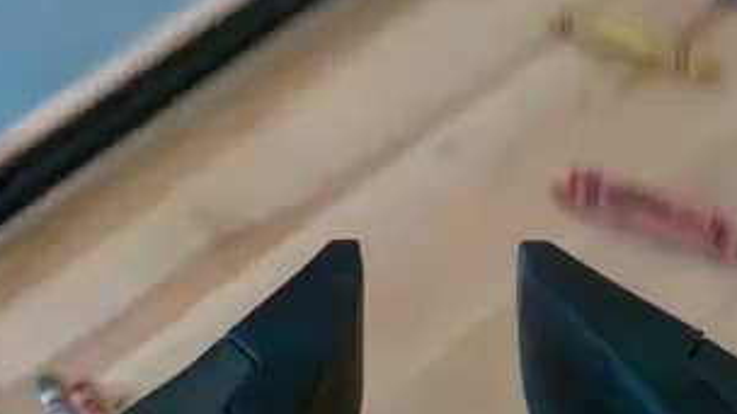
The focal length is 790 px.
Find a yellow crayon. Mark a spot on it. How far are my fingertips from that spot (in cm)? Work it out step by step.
Where the fingertips would meet: pixel (448, 281), depth ≈ 11.0 cm
Yellow crayon: pixel (658, 54), depth ≈ 40.3 cm
Forward = object depth − fingertip depth = 40.3 − 11.0 = 29.3 cm
Right of the fingertips ≈ 13.5 cm
Down from the fingertips ≈ -6.5 cm
Total distance = √(forward² + right² + down²) = √(29.3² + 13.5² + (-6.5)²) = 32.9 cm
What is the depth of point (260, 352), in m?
0.07
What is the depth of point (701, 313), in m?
0.36
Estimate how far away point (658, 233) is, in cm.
37.1
